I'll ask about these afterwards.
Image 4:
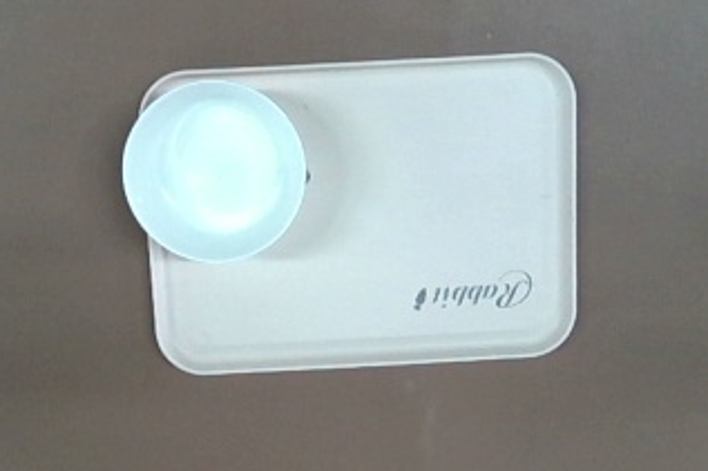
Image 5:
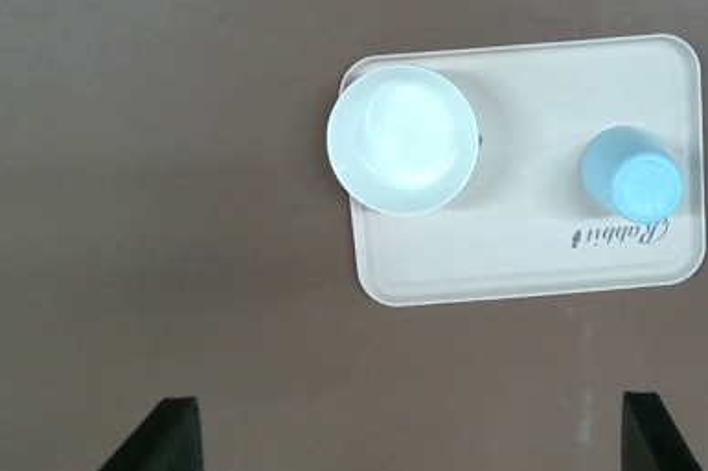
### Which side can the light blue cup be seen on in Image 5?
right

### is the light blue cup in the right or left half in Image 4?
left

